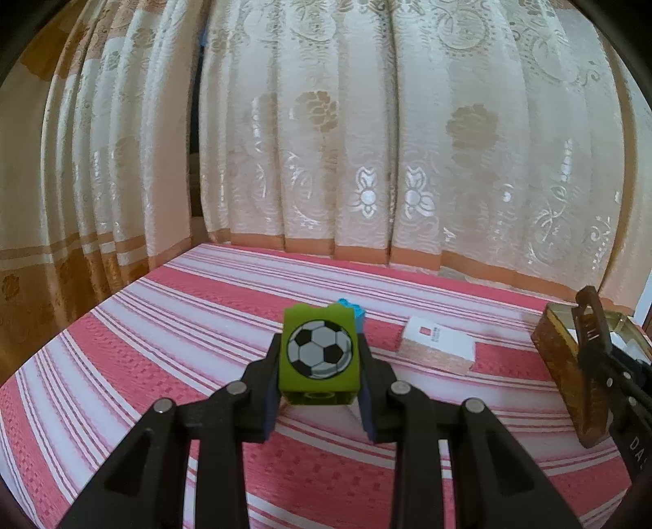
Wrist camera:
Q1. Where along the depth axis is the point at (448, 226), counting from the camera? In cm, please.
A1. The point at (448, 226) sits about 38.2 cm away.

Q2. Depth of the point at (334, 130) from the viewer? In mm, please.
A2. Looks like 353 mm.

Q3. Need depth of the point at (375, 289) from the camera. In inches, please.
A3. I'd estimate 14.0 in.

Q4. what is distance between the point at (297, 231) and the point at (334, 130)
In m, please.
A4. I'd say 0.193 m.

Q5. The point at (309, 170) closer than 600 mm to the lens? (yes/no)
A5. yes

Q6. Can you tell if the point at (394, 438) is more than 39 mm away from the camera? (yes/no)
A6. yes

